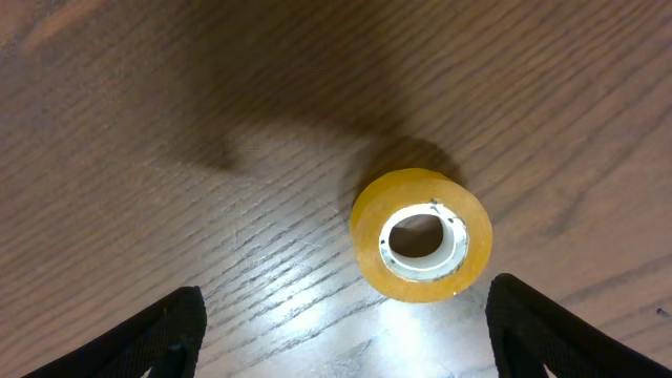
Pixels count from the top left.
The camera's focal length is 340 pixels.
[request] At what distance from the camera does the spot at (118, 287) appear?
A: 15.1 cm B: 33.0 cm
[reply] A
[request] Work out which of the spot at (57, 17) and the spot at (623, 146) is closer to the camera.
A: the spot at (623, 146) B: the spot at (57, 17)
[reply] B
[request] Give the depth of the spot at (173, 170) relative to the camera.
A: 3.5 cm B: 7.0 cm C: 14.0 cm
[reply] C
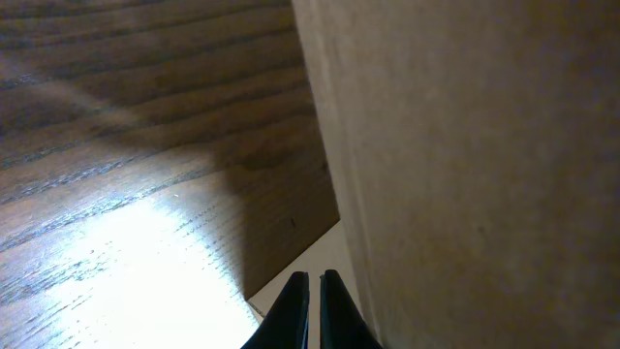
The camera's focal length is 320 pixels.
[request] At what distance from the camera does the spot at (67, 181) appear?
A: 6.6 cm B: 11.0 cm
[reply] B
[request] Work out which of the spot at (87, 33) and the spot at (291, 188) is closer to the camera.
A: the spot at (291, 188) B: the spot at (87, 33)
[reply] B
[request] Give the depth of the spot at (108, 98) relative to the camera.
A: 11.4 cm B: 16.9 cm
[reply] A
